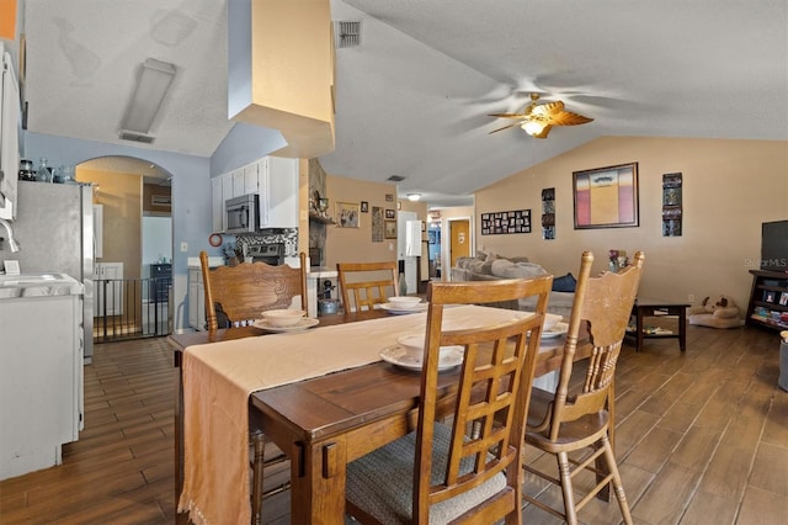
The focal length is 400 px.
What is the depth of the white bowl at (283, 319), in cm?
154.6
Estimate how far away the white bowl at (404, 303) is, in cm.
194.6
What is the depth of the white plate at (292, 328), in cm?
153.1
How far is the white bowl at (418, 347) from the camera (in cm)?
110.3
